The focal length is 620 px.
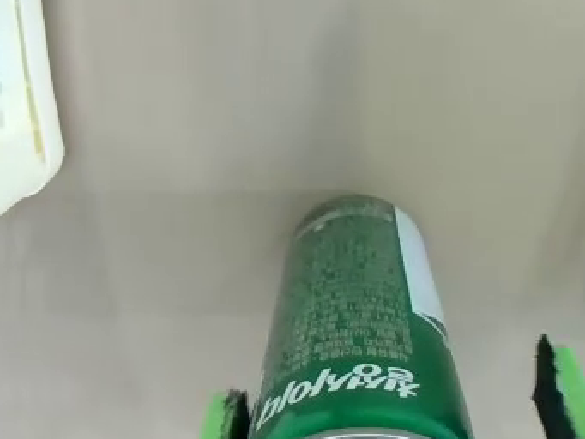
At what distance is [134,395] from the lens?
0.900ft

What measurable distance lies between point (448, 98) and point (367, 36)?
3.6 cm

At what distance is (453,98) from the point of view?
0.213 meters

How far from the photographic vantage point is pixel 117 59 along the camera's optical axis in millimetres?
217

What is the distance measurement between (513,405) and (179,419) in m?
0.154

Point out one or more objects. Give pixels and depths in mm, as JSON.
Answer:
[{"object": "slim green metal can", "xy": [349, 383], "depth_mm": 117}]

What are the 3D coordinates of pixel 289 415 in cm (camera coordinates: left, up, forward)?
(0.1, -3.7, 11.4)

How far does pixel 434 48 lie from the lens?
20.7cm

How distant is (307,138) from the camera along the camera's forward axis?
22.3cm

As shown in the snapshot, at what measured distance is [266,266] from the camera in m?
0.244

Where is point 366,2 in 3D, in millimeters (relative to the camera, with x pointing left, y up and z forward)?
(-24, 74, 203)

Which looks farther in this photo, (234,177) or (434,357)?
(234,177)

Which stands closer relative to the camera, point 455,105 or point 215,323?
point 455,105

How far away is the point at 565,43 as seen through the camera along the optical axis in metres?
0.201

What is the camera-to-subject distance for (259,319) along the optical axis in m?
0.254

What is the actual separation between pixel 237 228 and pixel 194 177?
1.01 inches

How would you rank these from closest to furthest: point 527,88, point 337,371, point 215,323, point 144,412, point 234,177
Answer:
point 337,371
point 527,88
point 234,177
point 215,323
point 144,412

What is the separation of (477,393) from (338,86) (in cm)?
14.7
